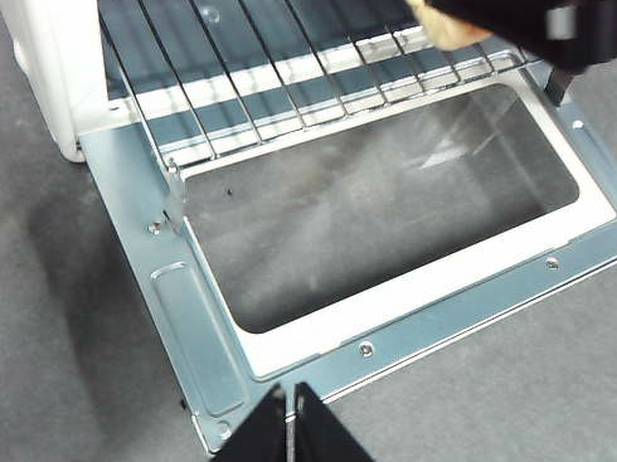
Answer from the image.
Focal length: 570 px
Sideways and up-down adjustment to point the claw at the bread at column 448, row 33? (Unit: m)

Lining up the fingers on the bread at column 448, row 33 means moving them 0.068 m to the right and 0.078 m up.

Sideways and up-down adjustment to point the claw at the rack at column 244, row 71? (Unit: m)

Lining up the fingers on the rack at column 244, row 71 means moving them 0.025 m to the left and 0.061 m up.

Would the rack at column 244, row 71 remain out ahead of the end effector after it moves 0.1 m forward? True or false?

True.

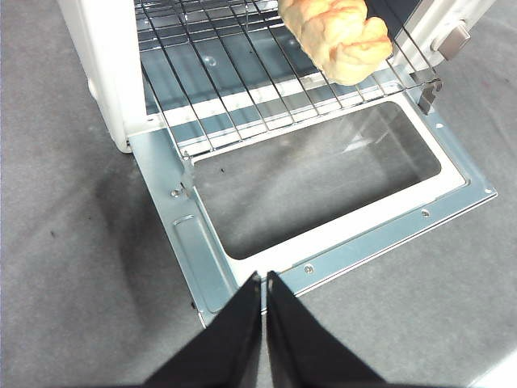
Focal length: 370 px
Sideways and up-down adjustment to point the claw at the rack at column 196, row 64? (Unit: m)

Lining up the fingers on the rack at column 196, row 64 means moving them 0.065 m to the left and 0.065 m up.

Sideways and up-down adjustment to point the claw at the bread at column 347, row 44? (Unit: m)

Lining up the fingers on the bread at column 347, row 44 means moving them 0.066 m to the right and 0.080 m up.

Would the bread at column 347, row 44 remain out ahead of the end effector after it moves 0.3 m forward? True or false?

False.

